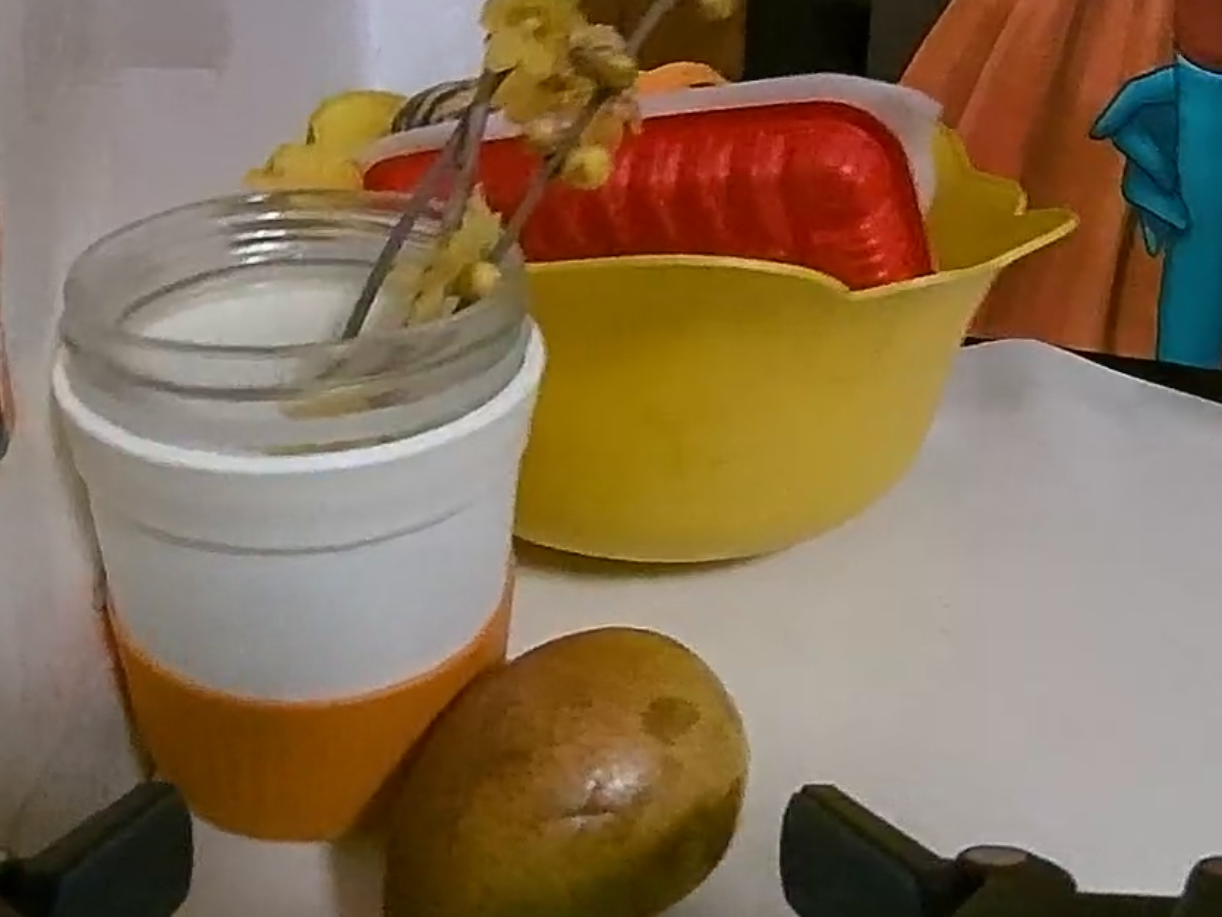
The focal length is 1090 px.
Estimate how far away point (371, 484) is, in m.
0.162
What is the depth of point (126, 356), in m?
0.161
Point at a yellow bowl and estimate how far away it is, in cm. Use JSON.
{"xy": [723, 409], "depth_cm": 22.6}
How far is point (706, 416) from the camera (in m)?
0.228
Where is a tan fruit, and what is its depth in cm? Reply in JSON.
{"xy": [567, 799], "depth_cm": 16.6}
